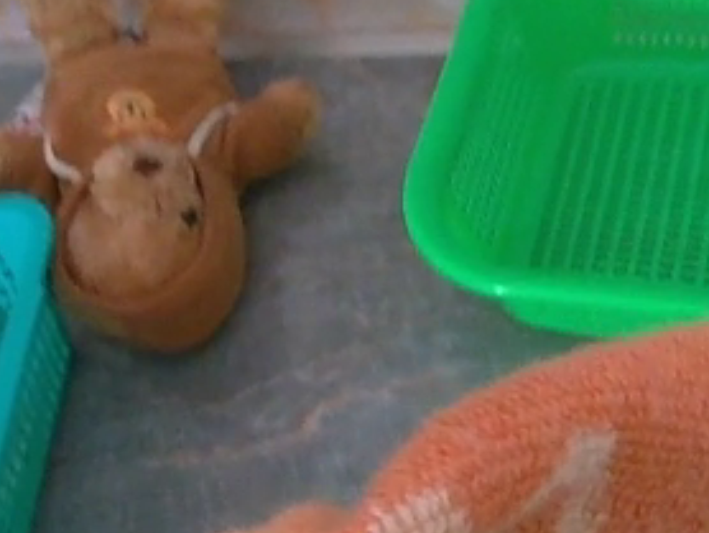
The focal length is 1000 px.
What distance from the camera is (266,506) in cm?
52.9

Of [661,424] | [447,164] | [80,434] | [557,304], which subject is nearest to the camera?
[661,424]

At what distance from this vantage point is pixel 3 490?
1.653 feet

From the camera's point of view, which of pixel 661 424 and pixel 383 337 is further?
pixel 383 337

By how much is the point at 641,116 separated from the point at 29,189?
0.37m

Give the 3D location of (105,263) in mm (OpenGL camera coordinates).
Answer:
(-134, 1, -535)

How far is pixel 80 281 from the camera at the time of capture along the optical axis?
0.54 metres

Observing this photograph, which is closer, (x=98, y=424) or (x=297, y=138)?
(x=98, y=424)

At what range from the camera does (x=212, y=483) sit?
1.783ft

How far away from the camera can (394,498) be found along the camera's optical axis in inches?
3.15

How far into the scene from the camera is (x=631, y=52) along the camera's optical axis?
62.3 cm

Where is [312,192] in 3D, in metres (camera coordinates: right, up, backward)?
(-0.027, 0.047, -0.642)

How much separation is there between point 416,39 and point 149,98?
8.10 inches

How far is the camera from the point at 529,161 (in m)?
0.59

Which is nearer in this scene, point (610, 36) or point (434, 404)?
point (434, 404)

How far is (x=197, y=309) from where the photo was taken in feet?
1.81

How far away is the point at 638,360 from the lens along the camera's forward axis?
4.02 inches

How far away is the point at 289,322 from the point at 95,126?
0.541 ft

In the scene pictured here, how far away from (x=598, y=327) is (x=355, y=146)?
0.745ft

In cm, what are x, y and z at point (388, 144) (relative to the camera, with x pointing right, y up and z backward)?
(2.2, 7.9, -64.9)

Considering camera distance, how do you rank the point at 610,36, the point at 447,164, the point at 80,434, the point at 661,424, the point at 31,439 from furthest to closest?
the point at 610,36 > the point at 80,434 > the point at 31,439 > the point at 447,164 > the point at 661,424

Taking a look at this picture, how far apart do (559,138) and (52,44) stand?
0.33m

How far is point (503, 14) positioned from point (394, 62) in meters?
0.14
